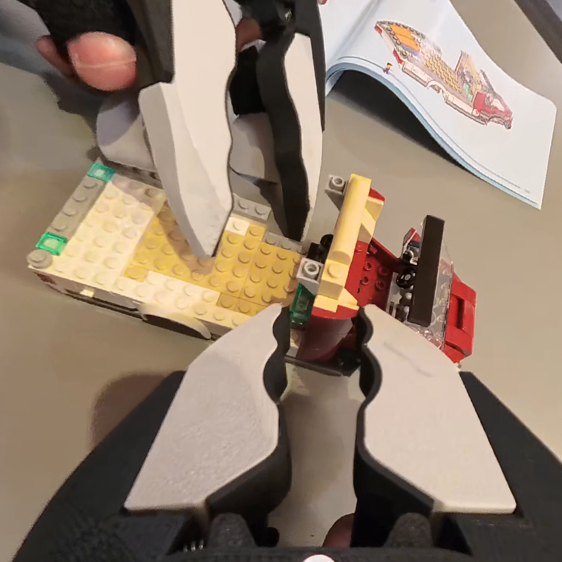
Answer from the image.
Okay, the spot at pixel column 277, row 81 versus the spot at pixel column 36, row 36: which one's closer to the camera?

The spot at pixel column 277, row 81.

Depth reading at the spot at pixel column 307, row 182? Roughly is fine. Don't use digits.

Nineteen centimetres.

what depth is the spot at pixel column 406, row 139 at
Roughly is fine. Don't use digits.

Twenty-six centimetres.

Camera distance of the spot at pixel column 304, row 139? Roughly is fine. Don't use digits.

Eighteen centimetres.

Does the camera see the spot at pixel column 327, row 122 from a shorter distance than the spot at pixel column 212, row 245?

No.

Measure the spot at pixel column 304, row 139 to the spot at pixel column 307, row 182, straight line. Roughly is fine. Don't use digits.

Two centimetres.

What is the direct line distance between the spot at pixel column 406, row 139 and the spot at pixel column 277, row 81? Roughly is fine. Don't use digits.

Thirteen centimetres.

